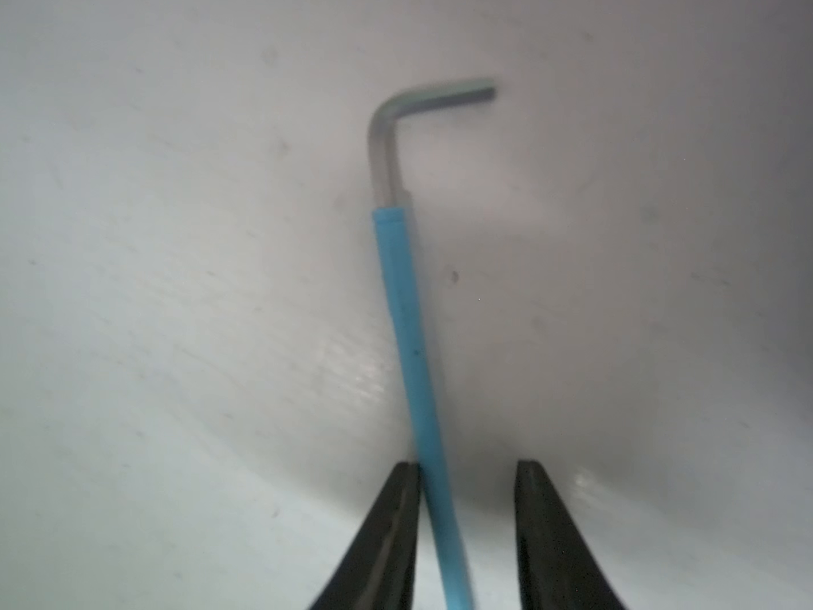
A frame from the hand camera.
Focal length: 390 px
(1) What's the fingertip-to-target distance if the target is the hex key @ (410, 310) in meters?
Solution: 0.043 m
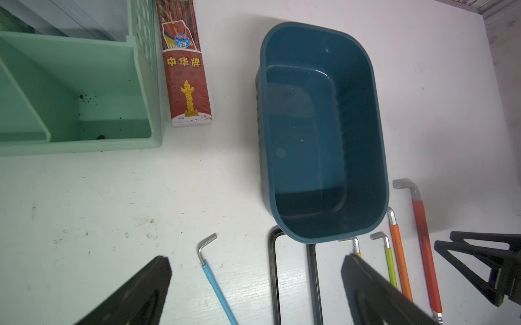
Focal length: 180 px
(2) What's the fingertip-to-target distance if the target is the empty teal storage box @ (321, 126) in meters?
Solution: 0.245 m
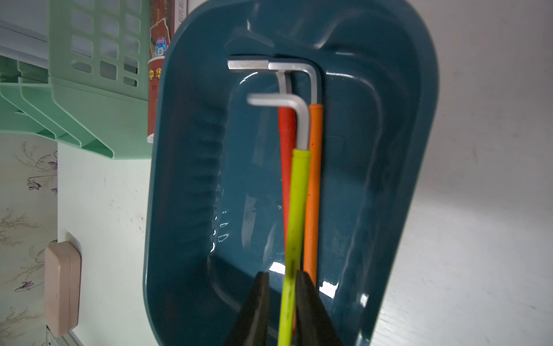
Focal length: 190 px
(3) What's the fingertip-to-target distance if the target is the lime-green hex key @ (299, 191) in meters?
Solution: 0.045 m
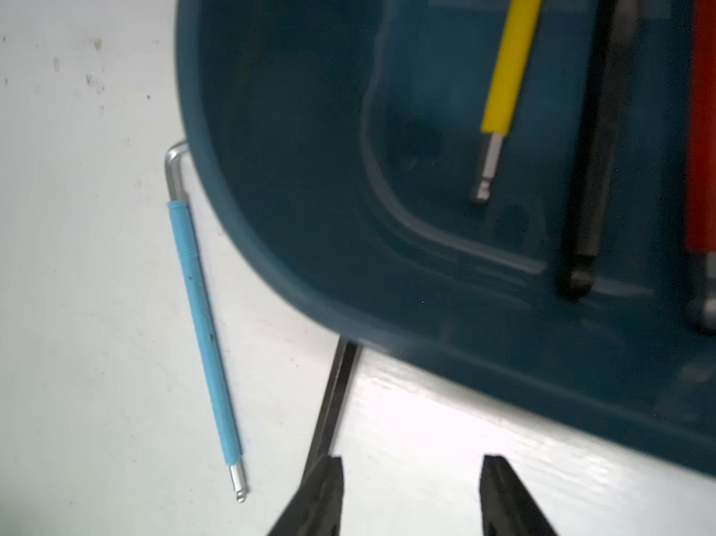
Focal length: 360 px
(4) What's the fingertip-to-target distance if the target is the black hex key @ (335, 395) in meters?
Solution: 0.056 m
